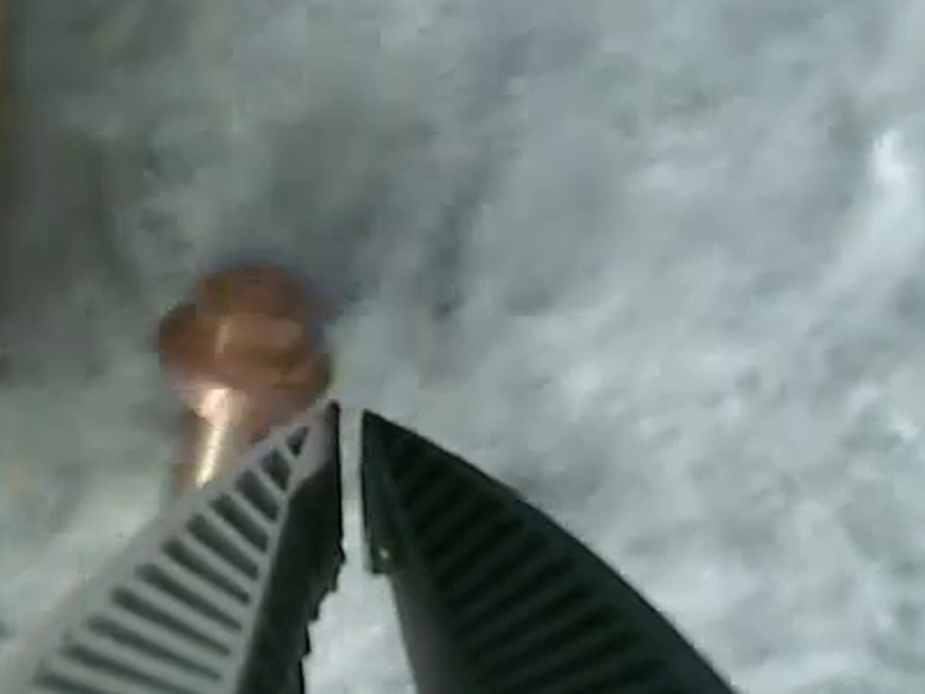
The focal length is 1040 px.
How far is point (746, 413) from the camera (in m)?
0.120
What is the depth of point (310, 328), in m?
0.118
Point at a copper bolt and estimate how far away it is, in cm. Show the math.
Location: (238, 340)
Opposite edges: (172, 382), (331, 358)
Apparent span = √((331 - 172)² + (382 - 358)²) = 161 px
True span ≈ 1.8 cm
Distance from the camera = focal length · true span / apparent span = 1040 · 1.8 / 161 = 11.6 cm
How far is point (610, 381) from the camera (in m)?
0.120
